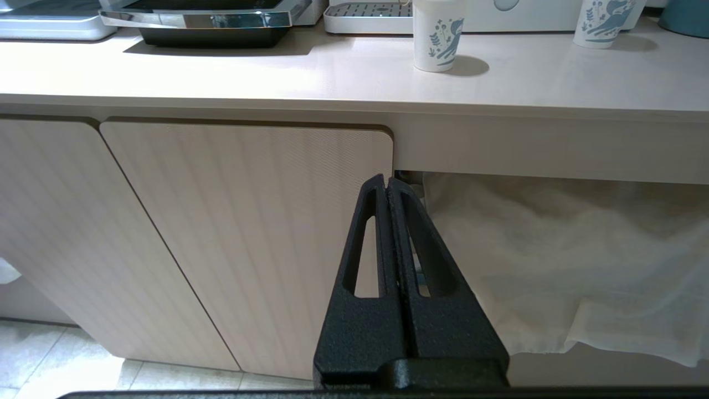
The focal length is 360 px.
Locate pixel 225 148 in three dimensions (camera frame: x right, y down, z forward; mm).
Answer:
(-178, -73, 494)

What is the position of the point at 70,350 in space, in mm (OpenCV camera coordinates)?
(-933, 490, 1172)

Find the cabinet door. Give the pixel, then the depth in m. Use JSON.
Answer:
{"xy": [250, 232], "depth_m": 0.610}

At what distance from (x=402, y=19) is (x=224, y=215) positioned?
423 millimetres

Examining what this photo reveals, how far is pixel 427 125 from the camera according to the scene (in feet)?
1.458

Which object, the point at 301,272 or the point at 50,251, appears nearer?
the point at 301,272

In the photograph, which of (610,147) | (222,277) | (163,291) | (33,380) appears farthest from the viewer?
(33,380)

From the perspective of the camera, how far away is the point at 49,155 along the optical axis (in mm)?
550

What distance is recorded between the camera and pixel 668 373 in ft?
2.594

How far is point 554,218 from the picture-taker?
0.702m

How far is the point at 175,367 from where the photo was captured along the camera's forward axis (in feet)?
3.629

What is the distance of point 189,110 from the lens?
1.548 feet

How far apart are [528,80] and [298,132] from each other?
300mm

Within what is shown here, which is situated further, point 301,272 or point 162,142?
point 301,272

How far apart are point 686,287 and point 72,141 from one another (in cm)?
107.5

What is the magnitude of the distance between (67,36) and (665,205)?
1136mm

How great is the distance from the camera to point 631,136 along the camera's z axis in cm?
41.9

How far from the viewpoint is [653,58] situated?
49.6 cm
